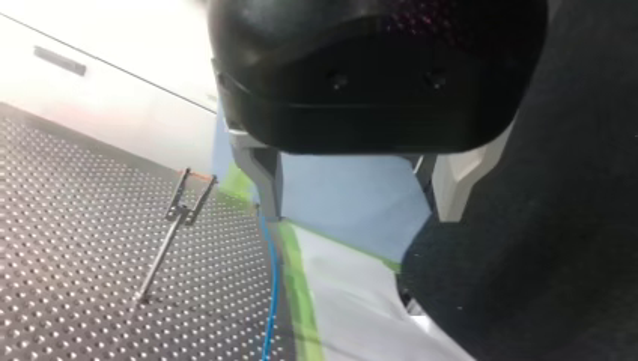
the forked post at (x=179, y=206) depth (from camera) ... 48.4 cm
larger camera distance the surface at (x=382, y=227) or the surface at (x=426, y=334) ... the surface at (x=382, y=227)
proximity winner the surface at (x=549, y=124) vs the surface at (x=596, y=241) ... the surface at (x=596, y=241)
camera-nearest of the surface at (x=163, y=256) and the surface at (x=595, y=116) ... the surface at (x=163, y=256)
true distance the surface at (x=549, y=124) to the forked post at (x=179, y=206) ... 70.7 cm
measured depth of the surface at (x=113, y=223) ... 62.0 cm
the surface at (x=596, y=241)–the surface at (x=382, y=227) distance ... 53.8 cm
